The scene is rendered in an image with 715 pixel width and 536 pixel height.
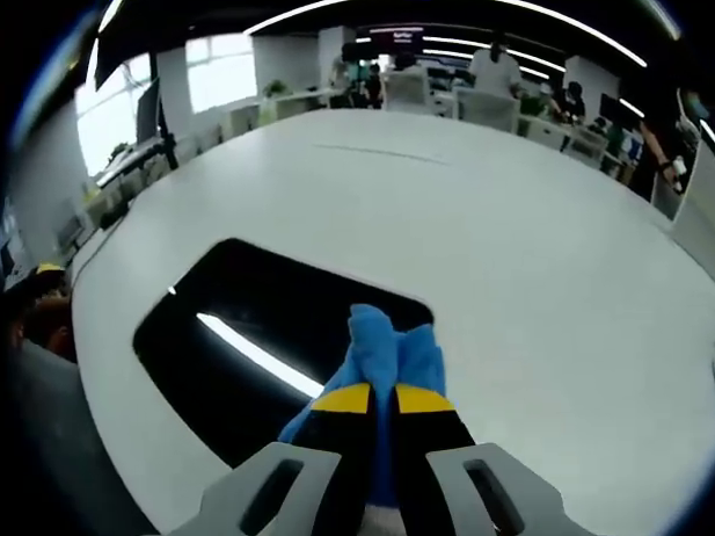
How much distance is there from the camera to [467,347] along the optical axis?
0.143 m

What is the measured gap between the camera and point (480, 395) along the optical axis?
119 millimetres

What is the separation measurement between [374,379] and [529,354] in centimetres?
11.6

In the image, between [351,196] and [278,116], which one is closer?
[351,196]

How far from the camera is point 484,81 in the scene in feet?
4.651

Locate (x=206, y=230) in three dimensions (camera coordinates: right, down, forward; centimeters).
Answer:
(-19.0, -4.9, 26.5)

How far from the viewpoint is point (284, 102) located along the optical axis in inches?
116.66

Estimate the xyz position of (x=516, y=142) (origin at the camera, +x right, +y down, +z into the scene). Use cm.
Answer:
(51.4, -42.2, 60.6)

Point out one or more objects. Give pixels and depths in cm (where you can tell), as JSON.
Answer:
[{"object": "mirror", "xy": [236, 340]}, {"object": "blue cleaning cloth", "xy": [386, 347], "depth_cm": 11.3}]

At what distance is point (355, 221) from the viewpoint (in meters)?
0.252

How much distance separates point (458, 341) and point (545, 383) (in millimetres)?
72

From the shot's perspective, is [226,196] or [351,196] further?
[226,196]

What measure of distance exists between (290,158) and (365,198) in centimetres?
23.7

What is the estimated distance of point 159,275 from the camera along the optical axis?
0.693ft

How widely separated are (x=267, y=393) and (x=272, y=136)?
2.321ft

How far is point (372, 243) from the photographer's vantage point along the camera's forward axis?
225 millimetres

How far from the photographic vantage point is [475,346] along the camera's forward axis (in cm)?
14.3

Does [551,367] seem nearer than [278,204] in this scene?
Yes
